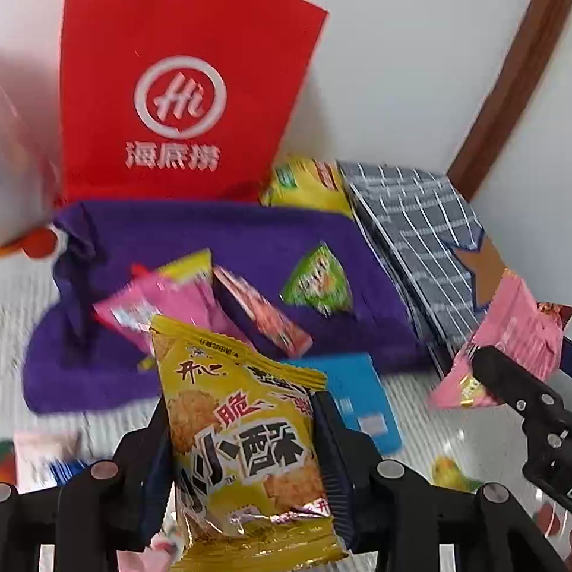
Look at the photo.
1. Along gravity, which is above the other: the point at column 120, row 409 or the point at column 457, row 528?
the point at column 457, row 528
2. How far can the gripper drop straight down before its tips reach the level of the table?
154 mm
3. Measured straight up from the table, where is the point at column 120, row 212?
27 mm
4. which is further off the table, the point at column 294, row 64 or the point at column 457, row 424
the point at column 294, row 64
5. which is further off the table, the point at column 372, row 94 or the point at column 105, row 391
the point at column 372, row 94
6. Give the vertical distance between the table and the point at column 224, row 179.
65 mm
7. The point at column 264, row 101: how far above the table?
162 mm
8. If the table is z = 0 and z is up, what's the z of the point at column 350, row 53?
220 mm
